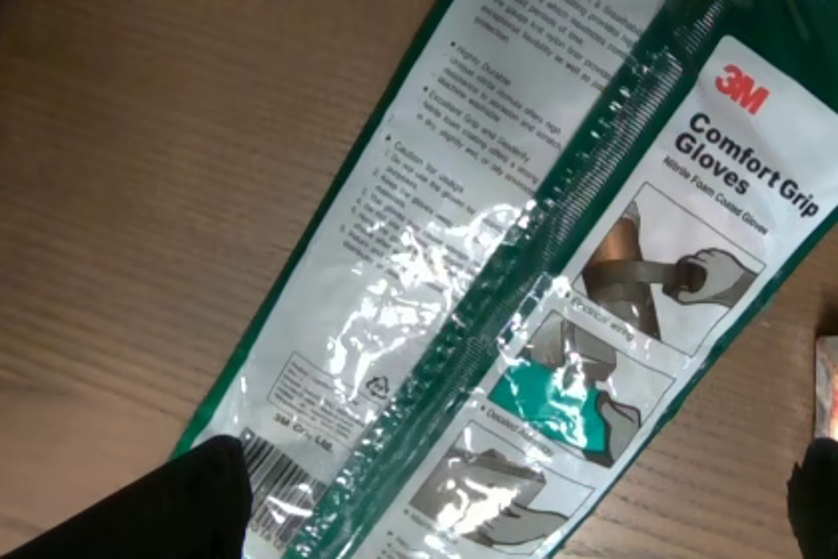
One statement says the package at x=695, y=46 is right of the image centre; another says it is left. Which should be accepted, the second or the first?
a) the second
b) the first
Answer: b)
Suppose the package gets packed so it sits right over the barcode. In the photo, does the package move right or left?
a) left
b) right
Answer: a)
Were the photo reflected across its vertical midline, where would the barcode end up, left or right?
a) right
b) left
Answer: a)
